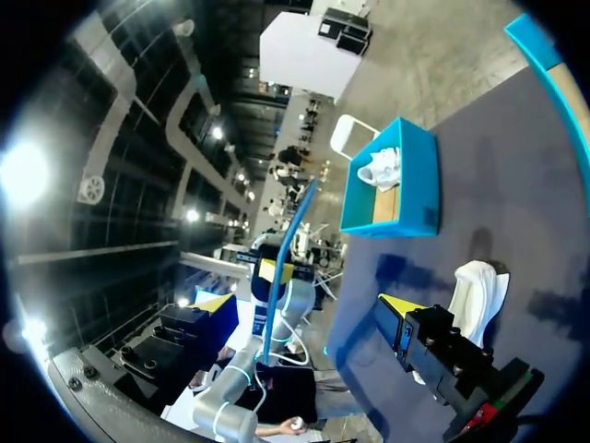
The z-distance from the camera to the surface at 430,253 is 42.9 centimeters.
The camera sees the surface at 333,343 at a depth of 87.3 centimeters.
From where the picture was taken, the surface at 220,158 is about 684.1 centimeters away.
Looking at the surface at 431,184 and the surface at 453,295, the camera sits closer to the surface at 453,295.
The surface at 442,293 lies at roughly 35.3 centimeters from the camera.
